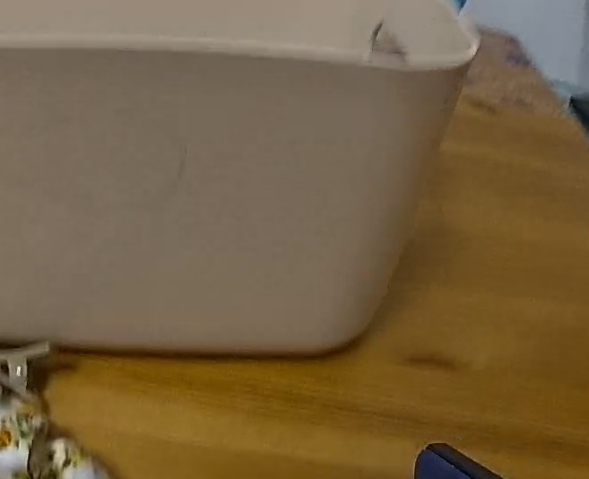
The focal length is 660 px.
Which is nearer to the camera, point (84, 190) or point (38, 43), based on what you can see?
point (38, 43)

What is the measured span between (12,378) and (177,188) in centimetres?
8.3

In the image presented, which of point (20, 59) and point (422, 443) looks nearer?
point (20, 59)

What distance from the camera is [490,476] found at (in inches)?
4.40

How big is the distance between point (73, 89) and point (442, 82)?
0.092m

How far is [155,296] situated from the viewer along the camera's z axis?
20.0 cm

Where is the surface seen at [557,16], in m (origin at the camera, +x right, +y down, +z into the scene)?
(0.274, -0.230, 0.629)

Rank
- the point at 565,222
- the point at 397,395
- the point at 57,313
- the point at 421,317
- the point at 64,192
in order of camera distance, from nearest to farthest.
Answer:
1. the point at 64,192
2. the point at 57,313
3. the point at 397,395
4. the point at 421,317
5. the point at 565,222

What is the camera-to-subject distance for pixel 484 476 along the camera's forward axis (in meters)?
0.112

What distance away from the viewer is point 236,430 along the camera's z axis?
0.686 ft

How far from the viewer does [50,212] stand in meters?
0.173

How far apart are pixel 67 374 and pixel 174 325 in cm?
4.2

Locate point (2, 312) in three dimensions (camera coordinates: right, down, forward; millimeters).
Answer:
(-92, 22, 198)

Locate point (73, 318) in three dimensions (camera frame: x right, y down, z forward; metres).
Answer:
(-0.070, 0.025, 0.203)

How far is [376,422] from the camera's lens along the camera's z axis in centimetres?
22.0

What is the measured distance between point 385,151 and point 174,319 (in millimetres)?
85

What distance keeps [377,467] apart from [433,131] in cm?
10.6

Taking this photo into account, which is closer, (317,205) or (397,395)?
(317,205)

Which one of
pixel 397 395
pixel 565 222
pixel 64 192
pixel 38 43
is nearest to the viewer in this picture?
pixel 38 43

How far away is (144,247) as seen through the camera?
18.6cm

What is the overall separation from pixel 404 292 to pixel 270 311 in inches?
3.42

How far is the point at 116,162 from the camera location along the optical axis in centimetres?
16.5

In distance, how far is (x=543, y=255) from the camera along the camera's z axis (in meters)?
0.321
